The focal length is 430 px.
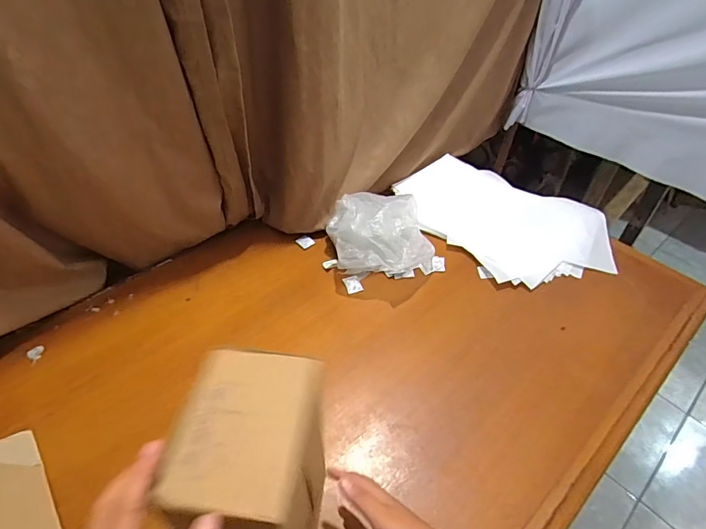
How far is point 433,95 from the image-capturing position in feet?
3.055

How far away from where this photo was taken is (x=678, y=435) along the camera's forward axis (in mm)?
1341

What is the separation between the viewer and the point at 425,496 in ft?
1.823

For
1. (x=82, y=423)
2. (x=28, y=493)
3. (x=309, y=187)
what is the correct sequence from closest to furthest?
(x=28, y=493)
(x=82, y=423)
(x=309, y=187)

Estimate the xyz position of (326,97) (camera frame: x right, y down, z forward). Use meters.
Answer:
(-0.044, -0.279, 0.712)

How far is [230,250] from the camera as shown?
0.866 metres

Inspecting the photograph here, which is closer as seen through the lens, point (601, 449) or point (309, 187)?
point (601, 449)

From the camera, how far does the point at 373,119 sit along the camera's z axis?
2.796 feet

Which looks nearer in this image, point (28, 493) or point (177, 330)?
point (28, 493)

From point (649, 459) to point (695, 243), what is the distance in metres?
1.049

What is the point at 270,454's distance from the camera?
1.075ft

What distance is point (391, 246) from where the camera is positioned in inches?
29.34

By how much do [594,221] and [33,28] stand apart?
0.979 m

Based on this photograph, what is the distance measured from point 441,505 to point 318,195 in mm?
559

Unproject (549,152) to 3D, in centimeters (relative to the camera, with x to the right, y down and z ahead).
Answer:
(76.3, -43.4, 165.4)

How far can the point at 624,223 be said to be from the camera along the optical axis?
1.588 metres

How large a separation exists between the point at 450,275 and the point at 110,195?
1.953ft

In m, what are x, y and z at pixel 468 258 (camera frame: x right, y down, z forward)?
(0.227, -0.011, 0.839)

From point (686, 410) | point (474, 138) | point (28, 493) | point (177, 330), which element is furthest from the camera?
point (686, 410)

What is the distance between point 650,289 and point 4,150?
3.432ft

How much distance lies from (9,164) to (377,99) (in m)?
0.602

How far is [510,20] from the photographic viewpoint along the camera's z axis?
957 millimetres

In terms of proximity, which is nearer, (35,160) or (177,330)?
(35,160)
